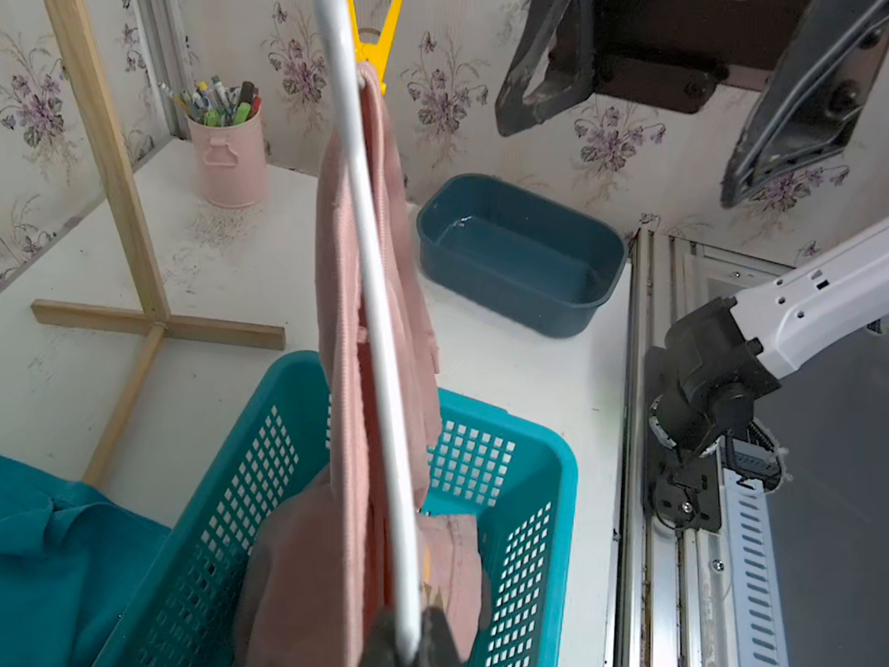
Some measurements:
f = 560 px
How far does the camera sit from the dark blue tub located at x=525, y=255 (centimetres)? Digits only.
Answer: 75.2
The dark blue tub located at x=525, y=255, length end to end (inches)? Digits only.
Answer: 10.1
